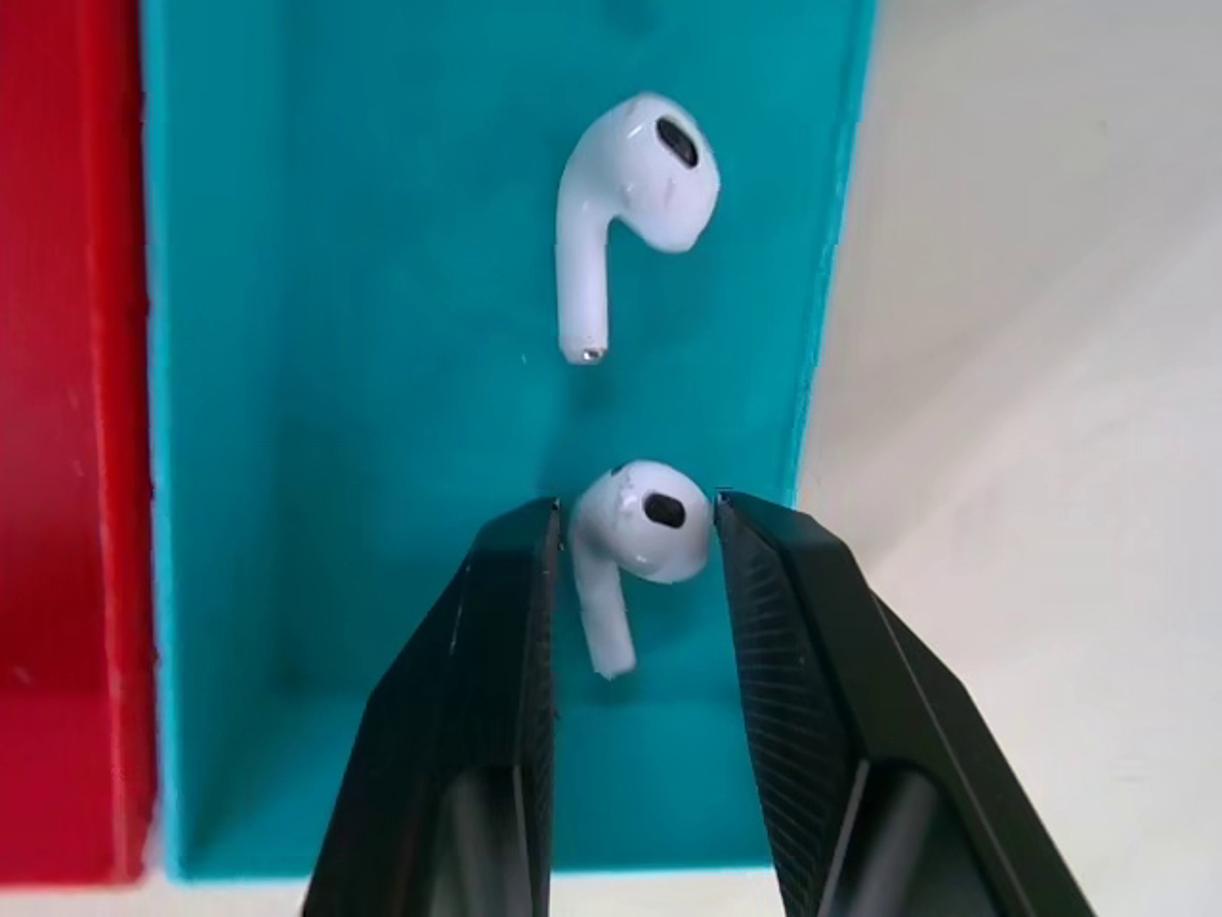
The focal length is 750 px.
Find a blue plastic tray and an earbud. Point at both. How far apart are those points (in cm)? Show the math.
Blue plastic tray: pixel (367, 392), depth: about 10.7 cm
Earbud: pixel (642, 520), depth: about 9.6 cm
Offset across the image: about 4.2 cm
Depth offset = 10.7 - 9.6 = 1.1 cm
Distance = sqrt(offset across the image^2 + depth offset^2) = sqrt(4.2^2 + 1.1^2) = 4.3 cm
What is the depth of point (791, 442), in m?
0.118
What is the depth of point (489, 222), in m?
0.104
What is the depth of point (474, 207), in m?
0.103
